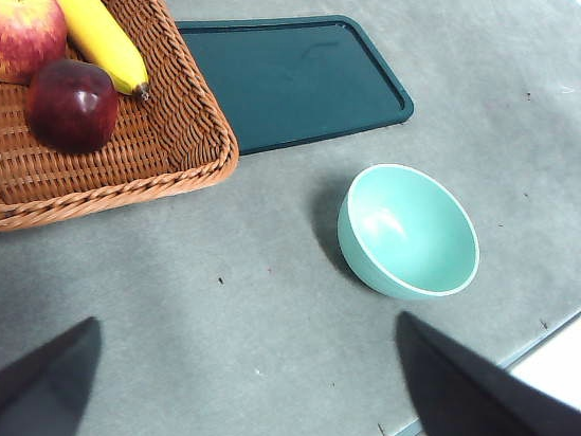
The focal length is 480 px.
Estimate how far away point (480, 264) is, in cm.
47.5
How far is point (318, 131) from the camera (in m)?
0.483
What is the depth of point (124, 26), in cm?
42.9
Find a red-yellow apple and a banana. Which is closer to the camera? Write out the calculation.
Red-yellow apple: at (13, 18), depth ≈ 32.9 cm
Banana: at (95, 31), depth ≈ 38.2 cm
Comparison: 32.9 < 38.2
Answer: red-yellow apple
